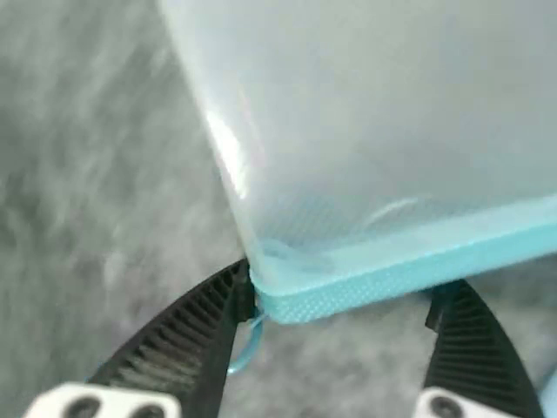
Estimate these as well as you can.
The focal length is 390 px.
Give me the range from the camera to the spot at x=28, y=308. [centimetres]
Around 13.1 centimetres.
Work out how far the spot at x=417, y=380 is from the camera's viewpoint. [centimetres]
Close to 12.8 centimetres.
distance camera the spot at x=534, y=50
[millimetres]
Somewhere near 96 millimetres.
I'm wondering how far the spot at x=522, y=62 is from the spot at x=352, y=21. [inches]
Somewhere around 1.7 inches.
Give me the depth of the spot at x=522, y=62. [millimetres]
It's roughly 97 millimetres from the lens.
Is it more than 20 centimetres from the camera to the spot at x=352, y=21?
no
